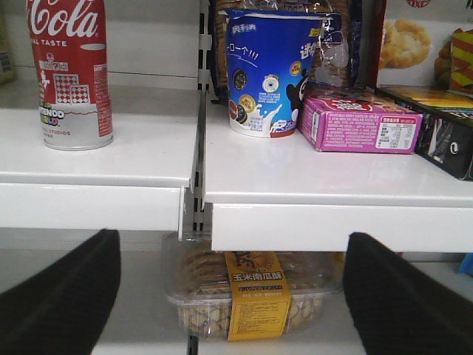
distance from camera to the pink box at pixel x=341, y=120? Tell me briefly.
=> Estimated at 30.1 centimeters.
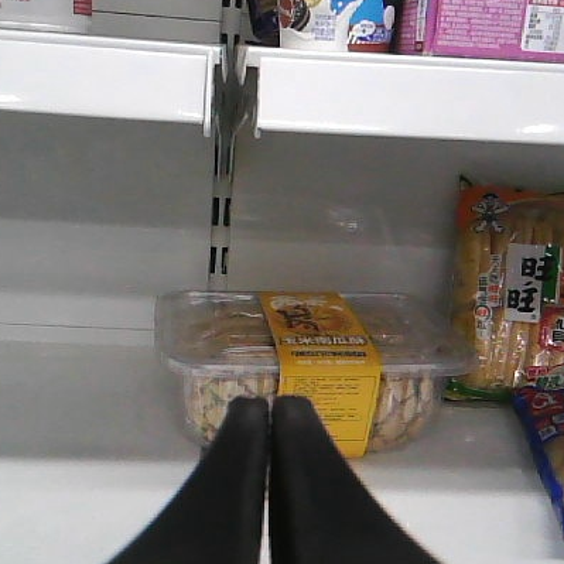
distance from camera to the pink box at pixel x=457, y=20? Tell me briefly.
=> Estimated at 35.6 centimeters.
